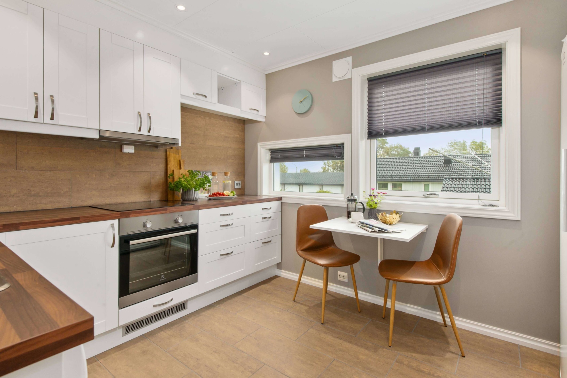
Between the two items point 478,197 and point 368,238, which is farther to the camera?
point 368,238

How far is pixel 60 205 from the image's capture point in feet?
7.14

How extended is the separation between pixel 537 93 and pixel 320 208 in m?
1.91

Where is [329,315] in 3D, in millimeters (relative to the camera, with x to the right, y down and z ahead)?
(403, 1107, 2502)

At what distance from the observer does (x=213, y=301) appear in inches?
107

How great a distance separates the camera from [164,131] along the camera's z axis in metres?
2.52

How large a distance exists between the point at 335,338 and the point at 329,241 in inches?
38.6

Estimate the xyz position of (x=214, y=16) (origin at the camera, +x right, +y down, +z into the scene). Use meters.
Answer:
(-0.58, -1.46, 2.42)

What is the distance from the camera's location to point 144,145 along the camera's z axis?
8.91 ft

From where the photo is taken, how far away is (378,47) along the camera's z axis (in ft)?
8.96

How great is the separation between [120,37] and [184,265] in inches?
74.6

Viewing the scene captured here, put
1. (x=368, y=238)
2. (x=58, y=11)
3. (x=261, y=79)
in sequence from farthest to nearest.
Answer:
(x=261, y=79)
(x=368, y=238)
(x=58, y=11)

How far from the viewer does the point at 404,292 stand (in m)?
2.59

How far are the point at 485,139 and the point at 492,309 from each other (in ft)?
4.41

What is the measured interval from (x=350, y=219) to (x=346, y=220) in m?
0.07

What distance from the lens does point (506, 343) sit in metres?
2.11

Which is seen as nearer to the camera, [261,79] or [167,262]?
[167,262]

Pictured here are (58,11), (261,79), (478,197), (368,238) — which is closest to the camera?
(58,11)

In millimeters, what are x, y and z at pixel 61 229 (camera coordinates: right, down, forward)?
(-1330, 240, 1707)

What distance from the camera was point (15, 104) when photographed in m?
1.77

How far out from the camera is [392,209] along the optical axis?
2656 millimetres

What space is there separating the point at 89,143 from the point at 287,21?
1.96m
